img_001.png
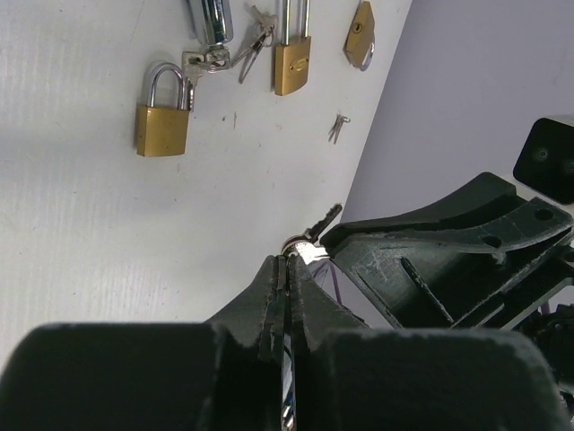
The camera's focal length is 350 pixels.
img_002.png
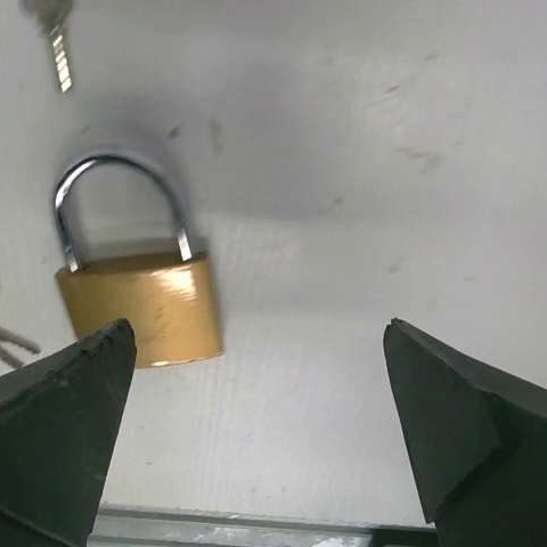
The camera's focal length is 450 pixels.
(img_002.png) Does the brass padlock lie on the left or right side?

left

